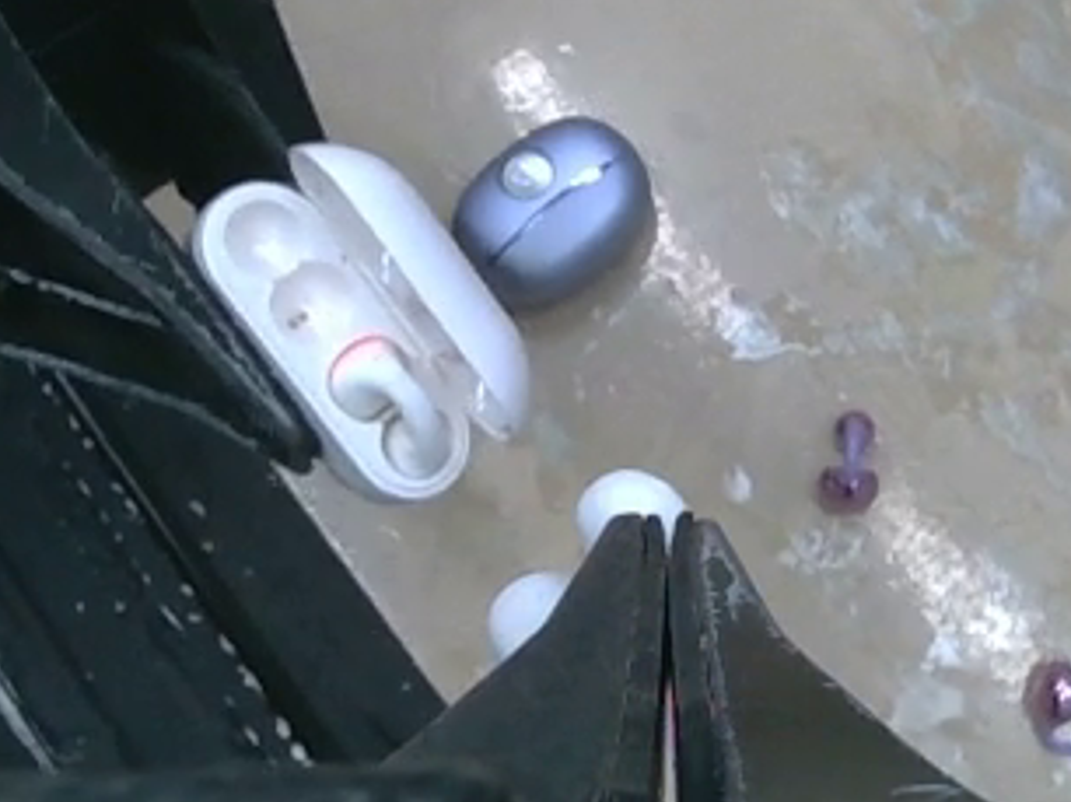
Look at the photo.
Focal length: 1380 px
Does the charging case located at x=341, y=257 surpass 0.8 inches in width? Write 1 for yes and 0 for no. 1
Camera distance of the white earbud located at x=369, y=379 in inches? 9.7
Judging from the image, how far is the white earbud located at x=369, y=379 from the charging case located at x=341, y=257 in inches? 0.9
Could you tell me how long the charging case located at x=341, y=257 is in the real world in inches? 2.4
